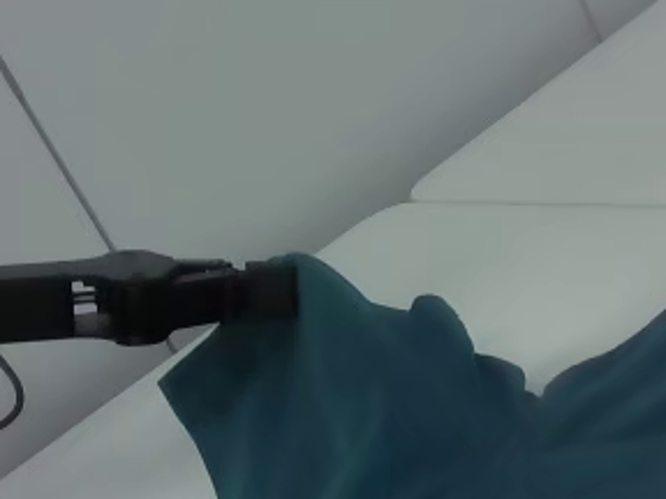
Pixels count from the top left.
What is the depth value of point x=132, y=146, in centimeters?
88.1 centimeters.
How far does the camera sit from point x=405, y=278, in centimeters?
78.0 centimeters.
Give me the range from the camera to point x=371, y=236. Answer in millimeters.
877 millimeters.
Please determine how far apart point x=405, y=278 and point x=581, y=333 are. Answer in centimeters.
17.9 centimeters.
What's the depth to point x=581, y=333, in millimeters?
616 millimeters.
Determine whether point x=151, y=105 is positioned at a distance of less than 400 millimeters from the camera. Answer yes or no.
No.
